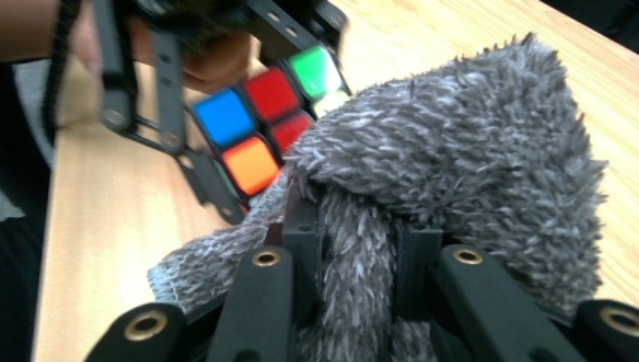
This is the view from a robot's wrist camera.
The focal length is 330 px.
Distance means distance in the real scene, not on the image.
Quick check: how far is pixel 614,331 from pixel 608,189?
27.0 centimetres
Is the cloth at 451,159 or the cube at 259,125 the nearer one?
the cloth
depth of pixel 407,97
7.8 centimetres
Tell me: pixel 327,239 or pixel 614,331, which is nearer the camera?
pixel 614,331
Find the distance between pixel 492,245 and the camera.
7.7 centimetres
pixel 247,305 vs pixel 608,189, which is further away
pixel 608,189
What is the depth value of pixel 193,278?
9.1 centimetres
